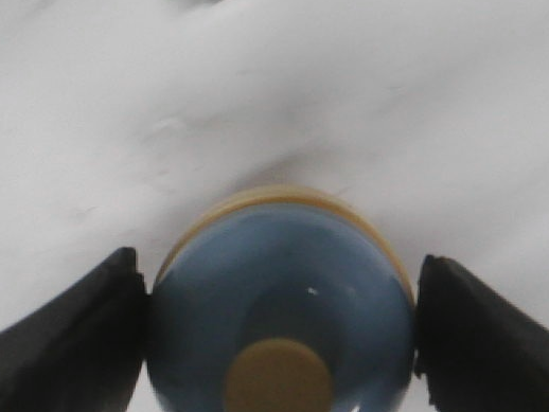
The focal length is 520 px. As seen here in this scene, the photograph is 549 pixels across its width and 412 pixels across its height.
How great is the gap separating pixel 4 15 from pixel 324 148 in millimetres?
120

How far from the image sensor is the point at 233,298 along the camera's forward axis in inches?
3.85

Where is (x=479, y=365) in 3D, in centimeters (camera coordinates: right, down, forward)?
(3.5, 2.7, 9.0)

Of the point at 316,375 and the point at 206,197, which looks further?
the point at 206,197

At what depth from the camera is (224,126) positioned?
0.600 feet

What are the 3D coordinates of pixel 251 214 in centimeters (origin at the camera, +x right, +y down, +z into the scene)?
(-0.5, 0.2, 10.6)

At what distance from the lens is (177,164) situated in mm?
184

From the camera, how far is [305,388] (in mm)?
89

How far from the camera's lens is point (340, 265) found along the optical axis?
10.0 centimetres

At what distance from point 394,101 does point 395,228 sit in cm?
4.5

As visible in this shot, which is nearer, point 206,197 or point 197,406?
point 197,406

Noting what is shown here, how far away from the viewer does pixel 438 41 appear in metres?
0.179

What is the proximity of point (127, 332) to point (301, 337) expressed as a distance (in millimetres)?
35

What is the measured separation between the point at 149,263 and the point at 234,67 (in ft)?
0.247

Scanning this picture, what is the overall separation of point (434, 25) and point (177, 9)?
3.54 inches

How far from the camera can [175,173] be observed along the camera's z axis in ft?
0.605

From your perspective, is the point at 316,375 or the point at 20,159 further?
the point at 20,159

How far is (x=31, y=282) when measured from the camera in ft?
0.619

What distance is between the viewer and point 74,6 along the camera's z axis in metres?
0.179

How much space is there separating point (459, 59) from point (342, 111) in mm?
45

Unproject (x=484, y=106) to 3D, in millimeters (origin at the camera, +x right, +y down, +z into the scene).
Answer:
(74, -35, 180)
